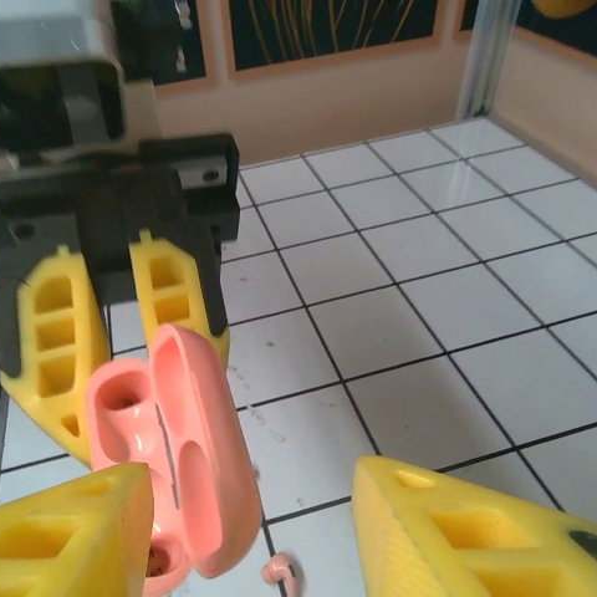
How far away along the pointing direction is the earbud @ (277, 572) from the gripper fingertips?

Roughly 13.8 cm.

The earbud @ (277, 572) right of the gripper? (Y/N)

Y

